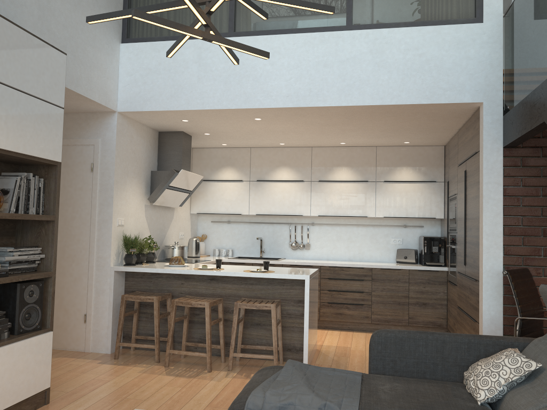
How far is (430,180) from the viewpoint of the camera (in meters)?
6.14

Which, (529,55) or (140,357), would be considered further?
(140,357)

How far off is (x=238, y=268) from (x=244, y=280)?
26 centimetres

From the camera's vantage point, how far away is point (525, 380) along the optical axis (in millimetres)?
2414

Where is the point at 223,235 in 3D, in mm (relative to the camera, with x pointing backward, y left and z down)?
(-6969, 743, 452)

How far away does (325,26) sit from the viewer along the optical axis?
174 inches

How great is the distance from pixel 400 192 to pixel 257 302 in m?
2.82

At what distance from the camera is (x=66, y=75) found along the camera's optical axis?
13.0 ft

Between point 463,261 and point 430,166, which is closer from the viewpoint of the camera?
point 463,261

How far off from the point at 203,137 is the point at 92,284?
90.0 inches

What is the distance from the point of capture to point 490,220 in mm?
4020

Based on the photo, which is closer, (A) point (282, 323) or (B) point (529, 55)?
(B) point (529, 55)

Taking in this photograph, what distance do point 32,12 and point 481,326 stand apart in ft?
14.4

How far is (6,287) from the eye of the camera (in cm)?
311

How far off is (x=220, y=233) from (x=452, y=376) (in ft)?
15.1

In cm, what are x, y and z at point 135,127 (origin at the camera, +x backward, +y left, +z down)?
(-515, 150, -84)

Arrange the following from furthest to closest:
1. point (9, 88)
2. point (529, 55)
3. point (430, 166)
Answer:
1. point (430, 166)
2. point (529, 55)
3. point (9, 88)

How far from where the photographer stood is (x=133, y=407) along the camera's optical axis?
10.7 ft

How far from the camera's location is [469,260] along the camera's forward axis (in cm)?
453

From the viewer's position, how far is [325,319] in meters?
6.03

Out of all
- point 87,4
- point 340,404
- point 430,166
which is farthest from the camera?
point 430,166

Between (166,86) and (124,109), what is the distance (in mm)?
499

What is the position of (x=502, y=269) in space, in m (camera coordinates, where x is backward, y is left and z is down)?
(-3.98, -1.92, 0.54)
